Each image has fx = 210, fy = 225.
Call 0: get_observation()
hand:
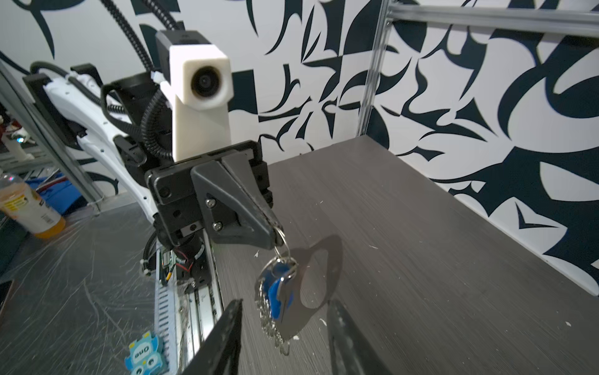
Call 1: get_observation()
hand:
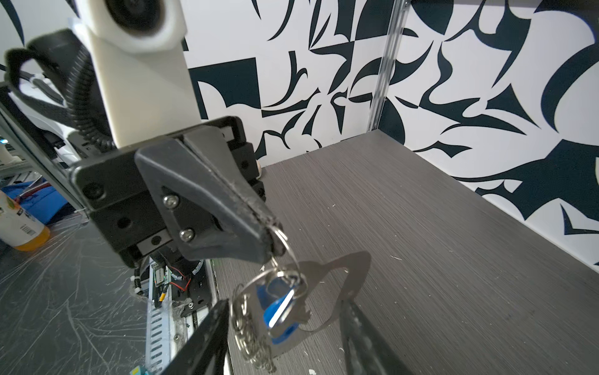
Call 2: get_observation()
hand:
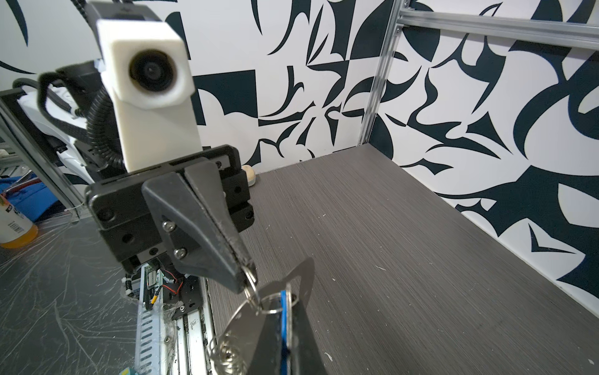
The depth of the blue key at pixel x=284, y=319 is 79 mm.
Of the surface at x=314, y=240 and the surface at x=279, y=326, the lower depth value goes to the surface at x=279, y=326.
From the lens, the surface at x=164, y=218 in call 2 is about 116 mm away.
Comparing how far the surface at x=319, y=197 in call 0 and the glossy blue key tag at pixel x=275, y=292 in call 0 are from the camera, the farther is the surface at x=319, y=197 in call 0.
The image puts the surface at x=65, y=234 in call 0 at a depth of 576 mm.
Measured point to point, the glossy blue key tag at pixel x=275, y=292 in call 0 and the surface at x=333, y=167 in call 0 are 670 mm apart.
